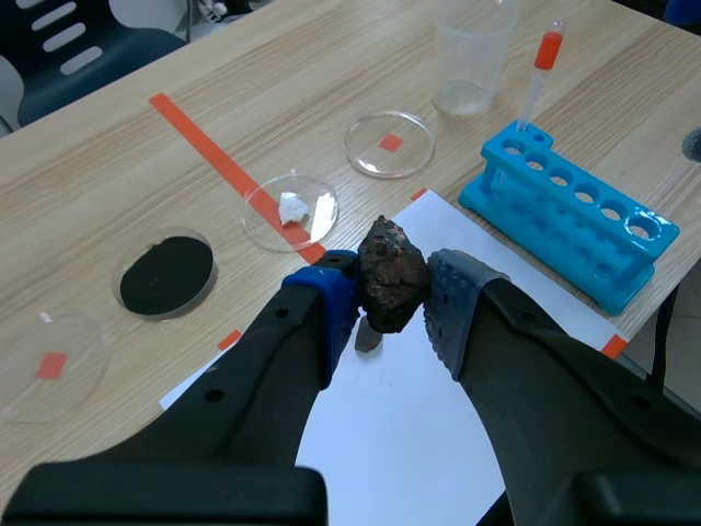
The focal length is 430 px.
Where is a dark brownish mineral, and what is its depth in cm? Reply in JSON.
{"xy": [395, 278], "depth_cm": 13.8}
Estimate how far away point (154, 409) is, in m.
0.313
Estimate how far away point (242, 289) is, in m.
0.361
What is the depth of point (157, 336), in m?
0.342
